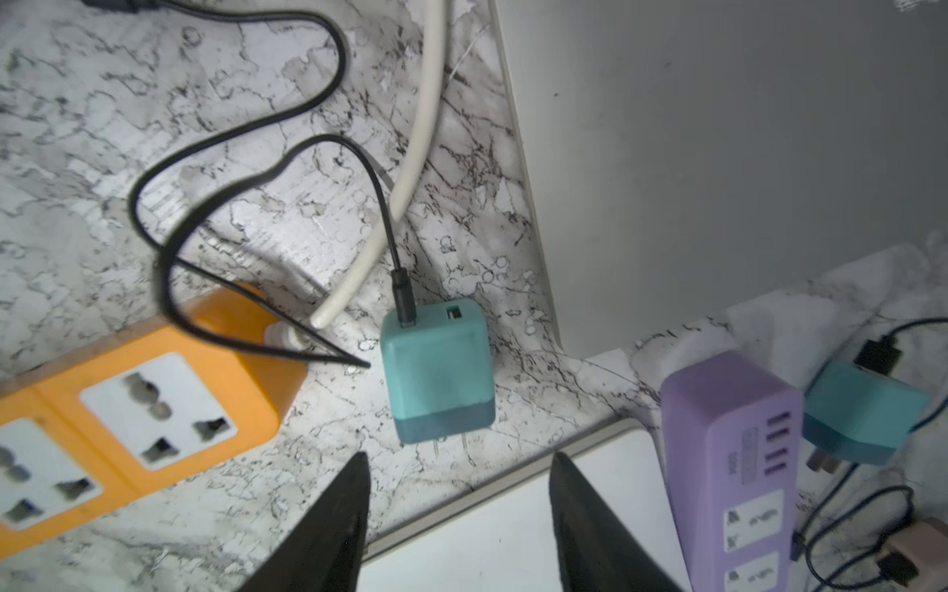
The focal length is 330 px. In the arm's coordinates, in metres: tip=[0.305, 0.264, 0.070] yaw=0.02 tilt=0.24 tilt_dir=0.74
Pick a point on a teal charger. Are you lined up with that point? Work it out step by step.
Teal charger: at (436, 354)
Going straight down, the gripper lands at: (449, 403)
Gap right in the image ≈ -0.005 m
Gap up in the image ≈ 0.019 m
Image right, in the arm's axes = (cos(yaw), sin(yaw)) = (cos(0.02), sin(0.02)) = (1.000, 0.020)
Image up, in the arm's axes = (-sin(yaw), cos(yaw)) = (-0.020, 1.000)
Move = gap right · image right + gap up · image up = -0.005 · (1.000, 0.020) + 0.019 · (-0.020, 1.000) = (-0.005, 0.019) m
Target = tip + move = (0.305, 0.264) + (-0.005, 0.019) = (0.300, 0.283) m
Length of the move = √((-0.005)² + 0.019²) = 0.01965 m
Lined up (within 0.02 m)? 0.01965 < 0.02, so yes
